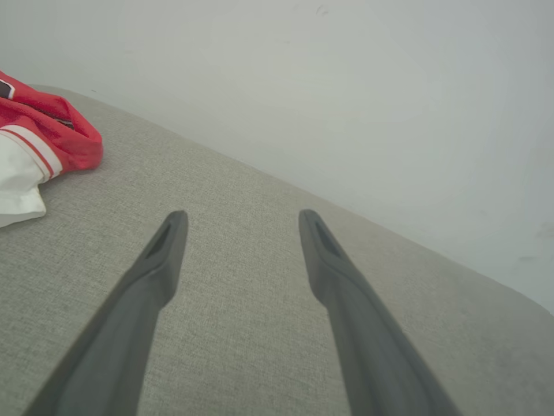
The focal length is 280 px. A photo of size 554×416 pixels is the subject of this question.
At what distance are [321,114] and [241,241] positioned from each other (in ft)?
1.262

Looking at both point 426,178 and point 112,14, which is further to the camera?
point 426,178

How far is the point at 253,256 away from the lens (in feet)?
0.971

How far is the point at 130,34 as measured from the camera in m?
0.515

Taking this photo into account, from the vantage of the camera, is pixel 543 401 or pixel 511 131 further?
pixel 511 131

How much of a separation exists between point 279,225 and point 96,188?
0.211m

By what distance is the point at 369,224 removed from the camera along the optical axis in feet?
1.640

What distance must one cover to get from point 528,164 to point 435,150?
207 millimetres

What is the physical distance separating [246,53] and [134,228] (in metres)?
0.426

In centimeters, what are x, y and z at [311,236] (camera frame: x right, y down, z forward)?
(1.1, 0.9, 9.2)

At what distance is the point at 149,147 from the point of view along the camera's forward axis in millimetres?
377

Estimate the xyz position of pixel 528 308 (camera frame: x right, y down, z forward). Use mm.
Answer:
(473, 188, 554)

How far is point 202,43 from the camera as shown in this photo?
522 mm

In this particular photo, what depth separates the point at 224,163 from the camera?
0.449 metres

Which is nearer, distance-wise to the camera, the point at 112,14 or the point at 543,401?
the point at 543,401

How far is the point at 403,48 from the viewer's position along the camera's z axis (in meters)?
0.517

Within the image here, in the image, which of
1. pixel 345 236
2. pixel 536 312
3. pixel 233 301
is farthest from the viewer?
pixel 536 312

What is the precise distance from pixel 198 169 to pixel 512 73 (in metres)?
0.598

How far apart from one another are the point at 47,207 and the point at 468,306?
53.6 cm

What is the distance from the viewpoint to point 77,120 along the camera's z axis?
0.256m

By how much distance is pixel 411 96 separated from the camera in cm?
56.1

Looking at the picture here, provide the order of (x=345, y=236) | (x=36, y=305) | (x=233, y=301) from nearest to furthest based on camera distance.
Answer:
(x=36, y=305) < (x=233, y=301) < (x=345, y=236)

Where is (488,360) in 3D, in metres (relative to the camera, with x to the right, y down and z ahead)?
(0.251, 0.181, 0.350)
